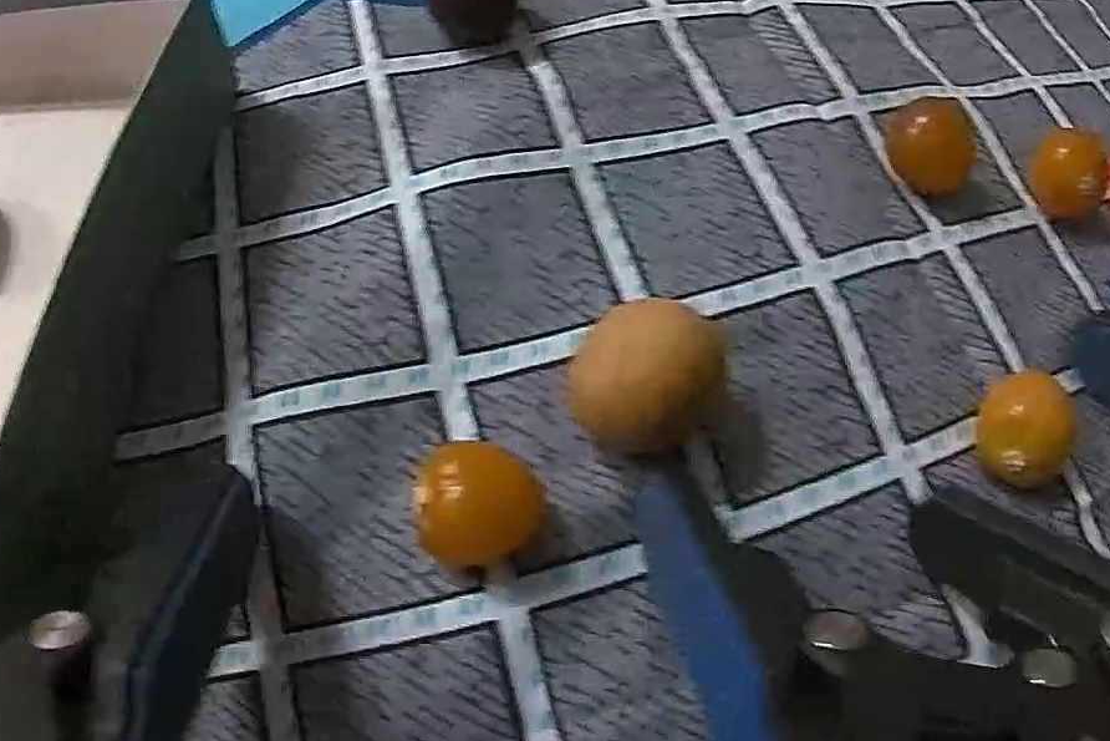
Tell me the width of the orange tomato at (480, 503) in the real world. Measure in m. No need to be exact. 0.02 m
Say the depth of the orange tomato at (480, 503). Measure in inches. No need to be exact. 4 in
